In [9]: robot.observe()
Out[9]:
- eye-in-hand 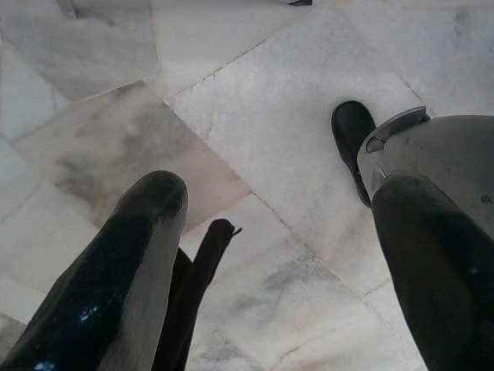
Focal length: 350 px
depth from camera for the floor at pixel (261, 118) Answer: Roughly 604 millimeters
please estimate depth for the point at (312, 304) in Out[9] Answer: Roughly 685 millimeters
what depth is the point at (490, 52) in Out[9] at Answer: Roughly 527 millimeters
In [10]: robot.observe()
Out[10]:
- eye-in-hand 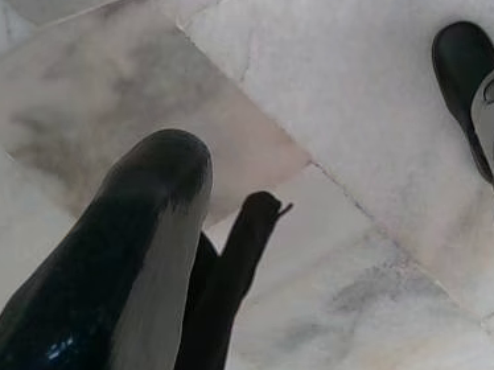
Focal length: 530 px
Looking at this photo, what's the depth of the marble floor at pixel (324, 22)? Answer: Roughly 579 millimeters
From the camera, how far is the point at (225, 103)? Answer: Roughly 638 millimeters
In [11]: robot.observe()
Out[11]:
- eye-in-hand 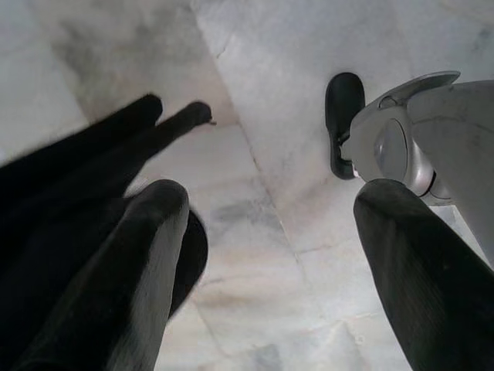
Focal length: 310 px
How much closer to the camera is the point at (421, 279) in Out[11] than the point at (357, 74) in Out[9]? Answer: 499 millimeters
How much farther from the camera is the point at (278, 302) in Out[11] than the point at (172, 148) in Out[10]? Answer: 597 millimeters
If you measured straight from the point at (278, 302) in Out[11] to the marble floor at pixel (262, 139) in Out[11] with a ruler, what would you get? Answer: Roughly 363 millimeters
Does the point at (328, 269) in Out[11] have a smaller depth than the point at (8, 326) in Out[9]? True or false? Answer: True
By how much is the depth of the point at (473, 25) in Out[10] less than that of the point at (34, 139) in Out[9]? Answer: 144 millimeters
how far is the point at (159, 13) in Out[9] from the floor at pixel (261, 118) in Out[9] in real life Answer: Roughly 244 millimeters
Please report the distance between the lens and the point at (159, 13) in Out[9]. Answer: Roughly 578 millimeters
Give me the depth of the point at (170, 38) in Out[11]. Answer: Roughly 564 millimeters
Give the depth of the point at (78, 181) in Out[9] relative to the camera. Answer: Roughly 691 millimeters
